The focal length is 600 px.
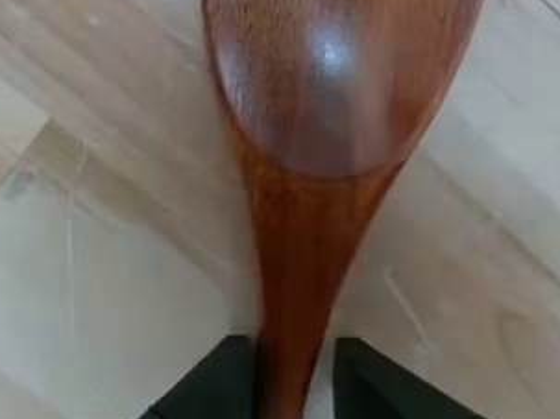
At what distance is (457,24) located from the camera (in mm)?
93

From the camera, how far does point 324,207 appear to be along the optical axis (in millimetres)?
95

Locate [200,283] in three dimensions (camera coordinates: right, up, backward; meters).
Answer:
(-0.014, -0.013, -0.105)

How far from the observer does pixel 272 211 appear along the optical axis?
0.311ft

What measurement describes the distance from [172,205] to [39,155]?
24 millimetres

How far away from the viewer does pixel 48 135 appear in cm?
9.9

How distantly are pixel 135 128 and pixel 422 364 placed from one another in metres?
0.066

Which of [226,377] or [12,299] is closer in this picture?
[226,377]

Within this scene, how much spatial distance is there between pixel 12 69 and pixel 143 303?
1.76 inches

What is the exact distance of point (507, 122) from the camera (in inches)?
4.08

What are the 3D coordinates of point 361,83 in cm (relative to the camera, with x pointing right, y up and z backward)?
(1.2, 1.8, -9.2)

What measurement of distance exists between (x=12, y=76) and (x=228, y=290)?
1.99 inches

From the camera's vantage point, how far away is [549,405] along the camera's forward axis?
0.113 meters

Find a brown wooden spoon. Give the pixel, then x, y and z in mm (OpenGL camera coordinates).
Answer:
(342, 37), at (9, 25, -90)

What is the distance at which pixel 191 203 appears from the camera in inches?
4.02

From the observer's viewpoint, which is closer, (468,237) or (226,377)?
(226,377)

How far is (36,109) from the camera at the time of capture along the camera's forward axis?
98 mm
